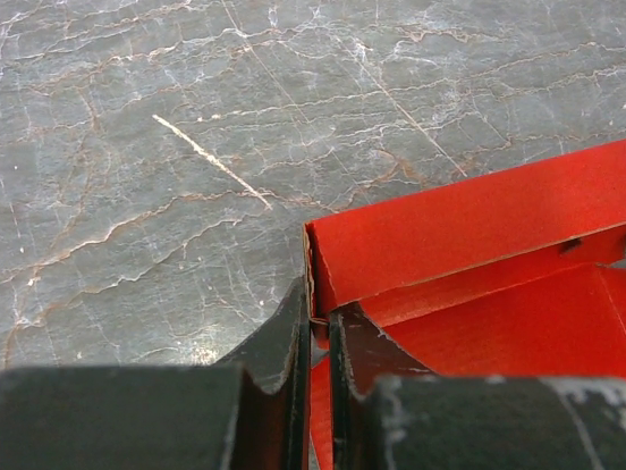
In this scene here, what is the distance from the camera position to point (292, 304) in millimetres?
120

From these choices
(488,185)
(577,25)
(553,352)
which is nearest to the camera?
(488,185)

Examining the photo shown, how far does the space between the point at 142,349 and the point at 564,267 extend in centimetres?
17.5

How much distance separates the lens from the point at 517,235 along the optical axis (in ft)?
0.352

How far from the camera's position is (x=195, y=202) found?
19.3cm

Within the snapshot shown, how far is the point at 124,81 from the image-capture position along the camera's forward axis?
20.7 cm

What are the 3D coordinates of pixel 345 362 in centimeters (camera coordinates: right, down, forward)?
(0.6, 2.5, 8.7)

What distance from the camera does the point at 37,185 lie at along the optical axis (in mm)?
194

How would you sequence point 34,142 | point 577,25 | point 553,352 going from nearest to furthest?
point 553,352
point 34,142
point 577,25

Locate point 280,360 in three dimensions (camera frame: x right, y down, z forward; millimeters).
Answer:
(-6, 24, 85)

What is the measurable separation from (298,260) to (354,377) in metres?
0.116

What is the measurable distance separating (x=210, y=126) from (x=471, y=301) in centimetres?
13.6

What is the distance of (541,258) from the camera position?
0.574 feet

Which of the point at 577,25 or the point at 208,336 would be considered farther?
the point at 577,25

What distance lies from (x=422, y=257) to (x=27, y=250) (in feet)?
0.544

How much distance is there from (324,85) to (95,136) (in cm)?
10.6

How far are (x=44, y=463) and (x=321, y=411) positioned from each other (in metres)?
0.153

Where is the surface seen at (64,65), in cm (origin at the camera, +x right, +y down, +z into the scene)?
(-11.5, -7.9, 20.8)

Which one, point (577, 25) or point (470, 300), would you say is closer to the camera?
point (470, 300)

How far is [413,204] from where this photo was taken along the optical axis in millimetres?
112

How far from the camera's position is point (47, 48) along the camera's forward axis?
0.210 metres

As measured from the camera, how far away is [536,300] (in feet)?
0.589

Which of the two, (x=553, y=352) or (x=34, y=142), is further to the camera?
(x=34, y=142)
